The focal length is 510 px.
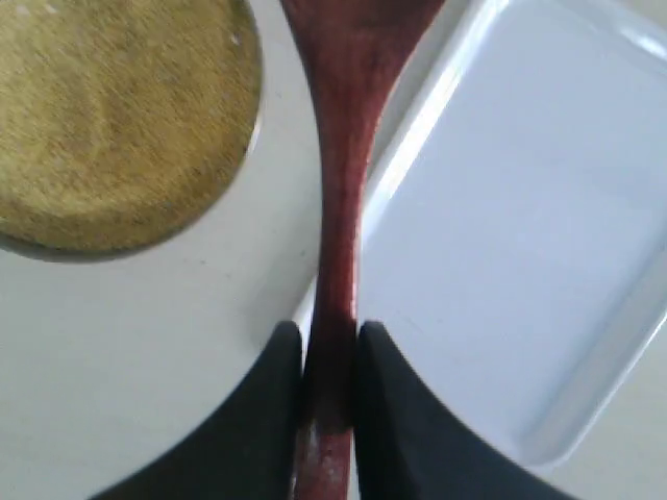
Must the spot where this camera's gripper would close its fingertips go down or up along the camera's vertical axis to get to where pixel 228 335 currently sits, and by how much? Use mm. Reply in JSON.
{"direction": "down", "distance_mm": 30}

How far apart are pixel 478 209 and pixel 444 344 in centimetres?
8.2

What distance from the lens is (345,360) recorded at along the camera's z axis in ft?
0.335

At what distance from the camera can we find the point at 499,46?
27.0 cm

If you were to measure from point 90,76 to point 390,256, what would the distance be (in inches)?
6.78

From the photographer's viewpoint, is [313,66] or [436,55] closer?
[313,66]

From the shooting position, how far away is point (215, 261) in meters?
0.284

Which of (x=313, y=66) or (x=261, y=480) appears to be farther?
(x=313, y=66)

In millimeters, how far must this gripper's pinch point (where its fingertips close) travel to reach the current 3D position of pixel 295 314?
176

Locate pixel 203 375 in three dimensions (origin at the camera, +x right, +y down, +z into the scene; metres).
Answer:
(-0.074, 0.085, 0.299)

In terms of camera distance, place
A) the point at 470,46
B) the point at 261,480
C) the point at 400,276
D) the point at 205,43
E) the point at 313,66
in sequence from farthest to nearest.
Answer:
the point at 400,276
the point at 470,46
the point at 205,43
the point at 313,66
the point at 261,480

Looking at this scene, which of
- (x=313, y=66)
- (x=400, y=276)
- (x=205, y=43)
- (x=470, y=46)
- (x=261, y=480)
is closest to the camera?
(x=261, y=480)

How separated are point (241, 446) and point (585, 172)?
274 millimetres

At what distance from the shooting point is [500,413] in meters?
0.318

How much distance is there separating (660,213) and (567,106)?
85 mm

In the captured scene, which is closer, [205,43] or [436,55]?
[205,43]

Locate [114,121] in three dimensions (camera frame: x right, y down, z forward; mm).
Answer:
(-93, -46, 220)

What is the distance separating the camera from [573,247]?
298 mm

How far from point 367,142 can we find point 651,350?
301mm

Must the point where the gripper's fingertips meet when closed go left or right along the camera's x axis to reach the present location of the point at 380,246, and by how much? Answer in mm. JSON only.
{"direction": "right", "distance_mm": 28}

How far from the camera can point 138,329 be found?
0.289 meters

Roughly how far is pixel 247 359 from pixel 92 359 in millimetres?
86

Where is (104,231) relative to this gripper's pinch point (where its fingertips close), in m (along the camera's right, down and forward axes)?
(-0.095, -0.030, 0.098)

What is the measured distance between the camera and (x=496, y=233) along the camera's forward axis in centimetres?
29.2

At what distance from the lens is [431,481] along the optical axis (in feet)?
0.204

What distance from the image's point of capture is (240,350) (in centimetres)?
29.7

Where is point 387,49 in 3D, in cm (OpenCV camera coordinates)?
(1.0, -3.4, 9.7)
